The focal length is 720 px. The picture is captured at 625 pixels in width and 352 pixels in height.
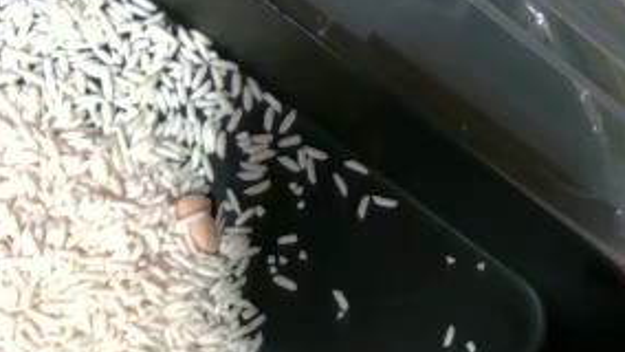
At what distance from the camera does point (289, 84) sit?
189 millimetres

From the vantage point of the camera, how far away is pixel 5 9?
0.610 ft

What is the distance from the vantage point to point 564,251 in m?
0.17

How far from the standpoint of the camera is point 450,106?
7.47 inches

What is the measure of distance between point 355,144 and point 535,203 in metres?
0.05

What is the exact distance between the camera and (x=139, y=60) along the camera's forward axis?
18.8 cm

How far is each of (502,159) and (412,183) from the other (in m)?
0.03

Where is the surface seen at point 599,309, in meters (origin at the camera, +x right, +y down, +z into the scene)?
(0.075, 0.034, 0.175)

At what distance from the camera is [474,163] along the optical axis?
16.9 centimetres

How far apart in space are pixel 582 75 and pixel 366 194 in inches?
3.22

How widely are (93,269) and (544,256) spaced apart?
0.11 m

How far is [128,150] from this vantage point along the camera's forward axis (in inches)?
7.35

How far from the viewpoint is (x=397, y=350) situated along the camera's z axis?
193 millimetres

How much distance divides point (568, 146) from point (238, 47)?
0.288ft

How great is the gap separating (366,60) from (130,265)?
7.8 centimetres

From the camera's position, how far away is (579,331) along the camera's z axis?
185 mm

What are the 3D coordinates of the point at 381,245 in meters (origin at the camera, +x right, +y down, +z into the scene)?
(0.019, 0.019, 0.194)

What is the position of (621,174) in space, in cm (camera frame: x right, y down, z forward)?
(8.1, -0.1, 17.8)
